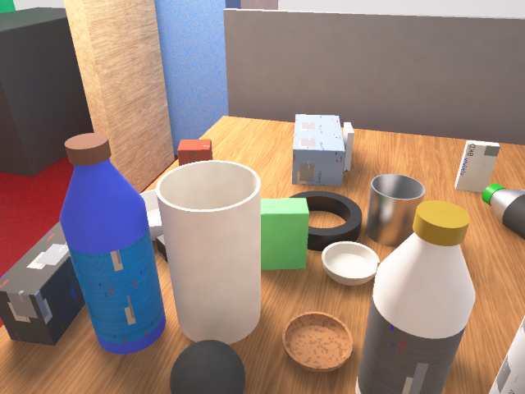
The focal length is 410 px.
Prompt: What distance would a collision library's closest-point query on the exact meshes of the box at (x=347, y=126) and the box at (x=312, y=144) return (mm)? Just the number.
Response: 4

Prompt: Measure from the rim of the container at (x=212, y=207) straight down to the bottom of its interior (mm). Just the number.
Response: 148

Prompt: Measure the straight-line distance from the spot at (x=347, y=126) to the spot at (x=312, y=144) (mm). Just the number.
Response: 80

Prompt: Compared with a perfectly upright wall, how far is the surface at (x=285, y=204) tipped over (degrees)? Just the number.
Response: 90

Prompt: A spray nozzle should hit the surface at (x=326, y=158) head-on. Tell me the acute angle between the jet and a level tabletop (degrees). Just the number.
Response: 0

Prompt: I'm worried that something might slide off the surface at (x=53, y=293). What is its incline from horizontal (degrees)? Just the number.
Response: 90

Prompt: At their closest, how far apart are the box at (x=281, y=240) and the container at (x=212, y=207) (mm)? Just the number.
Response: 29

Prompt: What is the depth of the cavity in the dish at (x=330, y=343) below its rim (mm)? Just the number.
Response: 10

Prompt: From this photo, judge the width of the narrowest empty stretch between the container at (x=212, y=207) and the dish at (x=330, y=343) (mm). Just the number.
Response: 30

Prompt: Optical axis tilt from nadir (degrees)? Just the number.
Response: 59

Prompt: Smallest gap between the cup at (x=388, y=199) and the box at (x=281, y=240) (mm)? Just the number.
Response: 89

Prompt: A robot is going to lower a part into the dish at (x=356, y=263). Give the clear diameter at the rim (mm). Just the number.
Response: 57

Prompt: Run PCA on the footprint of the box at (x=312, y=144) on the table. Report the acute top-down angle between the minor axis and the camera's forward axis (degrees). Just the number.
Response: 84

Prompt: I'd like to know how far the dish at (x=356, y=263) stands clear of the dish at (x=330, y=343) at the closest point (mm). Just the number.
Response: 55

